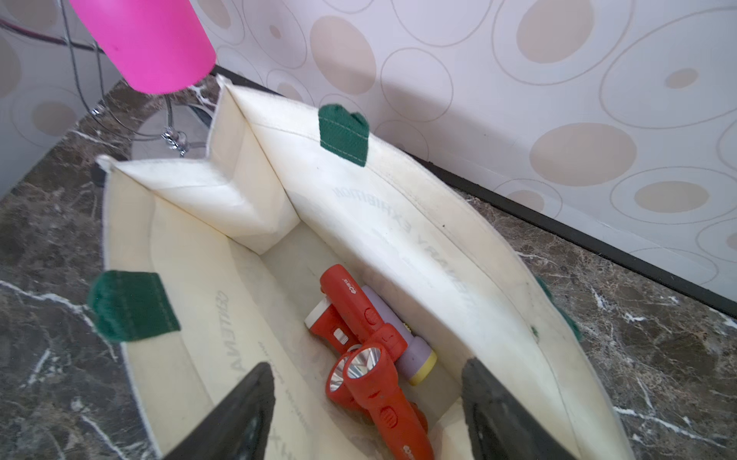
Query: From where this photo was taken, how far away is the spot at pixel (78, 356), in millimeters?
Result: 329 millimetres
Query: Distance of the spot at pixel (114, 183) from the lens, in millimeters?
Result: 151 millimetres
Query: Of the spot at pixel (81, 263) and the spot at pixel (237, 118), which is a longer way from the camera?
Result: the spot at pixel (81, 263)
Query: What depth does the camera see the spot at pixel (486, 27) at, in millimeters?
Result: 255 millimetres
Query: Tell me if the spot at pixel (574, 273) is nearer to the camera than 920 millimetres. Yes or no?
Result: yes
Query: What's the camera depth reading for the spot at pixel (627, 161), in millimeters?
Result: 298 millimetres
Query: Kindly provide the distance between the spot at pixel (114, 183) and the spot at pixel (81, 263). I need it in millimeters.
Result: 341 millimetres
